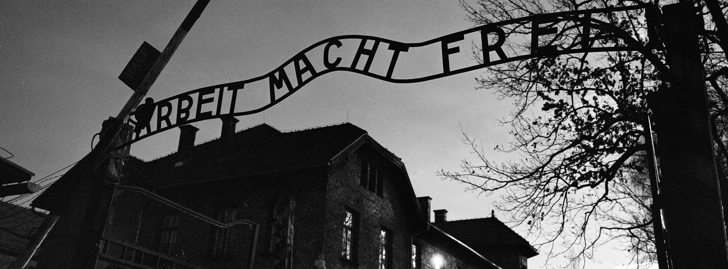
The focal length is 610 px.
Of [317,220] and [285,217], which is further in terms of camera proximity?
[317,220]

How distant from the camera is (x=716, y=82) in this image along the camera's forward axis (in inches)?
462

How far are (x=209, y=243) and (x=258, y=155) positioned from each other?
365cm

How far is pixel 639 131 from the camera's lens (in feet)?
39.5

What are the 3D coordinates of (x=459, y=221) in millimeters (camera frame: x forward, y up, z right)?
(41150, -5844, 6477)

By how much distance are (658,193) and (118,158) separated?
5.47 m

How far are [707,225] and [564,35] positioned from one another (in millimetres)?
8065

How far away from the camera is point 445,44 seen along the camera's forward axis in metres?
5.01

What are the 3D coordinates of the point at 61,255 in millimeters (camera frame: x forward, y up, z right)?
(6107, -1184, -2951)

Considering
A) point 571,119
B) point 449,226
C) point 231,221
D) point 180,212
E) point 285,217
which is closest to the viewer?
point 285,217

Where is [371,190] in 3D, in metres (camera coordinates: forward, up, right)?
(23.19, -2.12, 0.30)

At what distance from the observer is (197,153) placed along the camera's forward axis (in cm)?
2584

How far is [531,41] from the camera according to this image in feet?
15.7

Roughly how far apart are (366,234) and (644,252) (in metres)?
9.88

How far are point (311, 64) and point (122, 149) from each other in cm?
252

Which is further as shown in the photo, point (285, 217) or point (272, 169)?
point (272, 169)

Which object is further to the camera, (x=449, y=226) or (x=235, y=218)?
(x=449, y=226)

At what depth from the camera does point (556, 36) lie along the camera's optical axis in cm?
508

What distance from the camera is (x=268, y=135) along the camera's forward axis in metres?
24.6

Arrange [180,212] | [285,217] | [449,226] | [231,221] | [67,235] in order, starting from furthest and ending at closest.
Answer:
[449,226], [180,212], [231,221], [285,217], [67,235]

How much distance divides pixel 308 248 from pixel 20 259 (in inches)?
459

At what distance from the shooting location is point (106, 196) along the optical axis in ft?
21.2

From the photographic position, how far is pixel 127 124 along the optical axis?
684 centimetres
